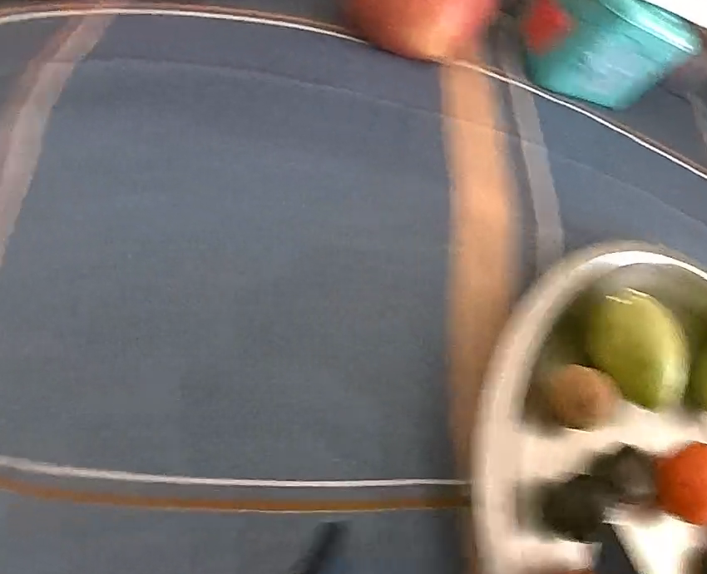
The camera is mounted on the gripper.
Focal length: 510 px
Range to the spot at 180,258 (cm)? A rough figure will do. About 18 centimeters.
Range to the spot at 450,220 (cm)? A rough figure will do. About 21 centimeters.
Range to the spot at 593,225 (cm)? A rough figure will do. About 23 centimeters.
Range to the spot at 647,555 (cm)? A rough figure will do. About 17 centimeters.
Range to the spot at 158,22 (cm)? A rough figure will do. About 22 centimeters.
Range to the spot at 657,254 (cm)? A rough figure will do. About 20 centimeters.
